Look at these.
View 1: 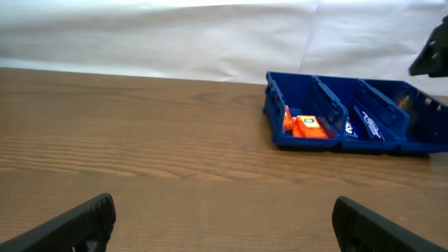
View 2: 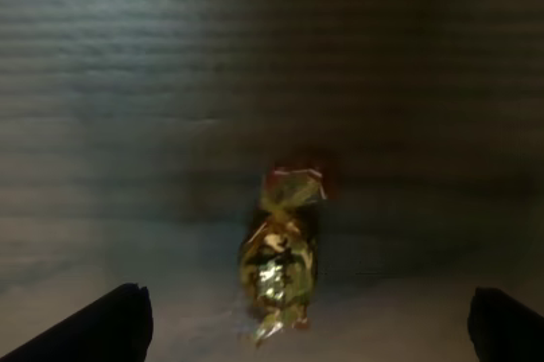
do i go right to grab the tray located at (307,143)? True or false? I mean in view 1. True
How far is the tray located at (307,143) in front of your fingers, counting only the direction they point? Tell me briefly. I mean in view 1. 256 millimetres along the approach axis.
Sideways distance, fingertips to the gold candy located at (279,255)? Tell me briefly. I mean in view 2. About 10 millimetres to the left.
